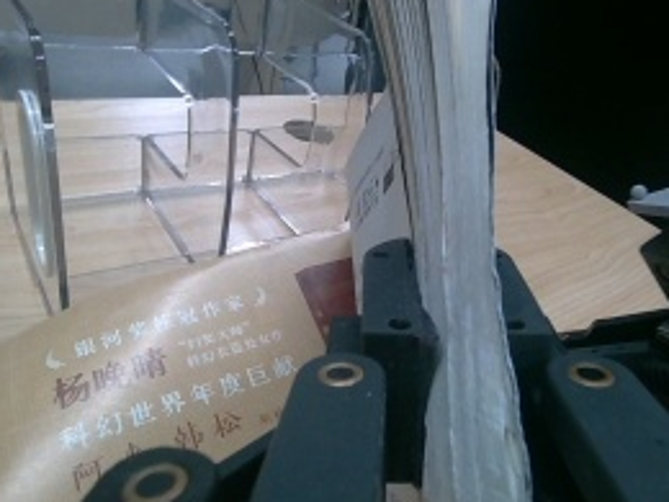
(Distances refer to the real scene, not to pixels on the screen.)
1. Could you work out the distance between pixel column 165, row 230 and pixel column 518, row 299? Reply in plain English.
Roughly 30.5 cm in a straight line.
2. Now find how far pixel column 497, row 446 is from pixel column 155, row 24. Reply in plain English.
Roughly 33.0 cm.
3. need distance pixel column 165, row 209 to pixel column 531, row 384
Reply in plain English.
About 33.6 cm, straight-line.
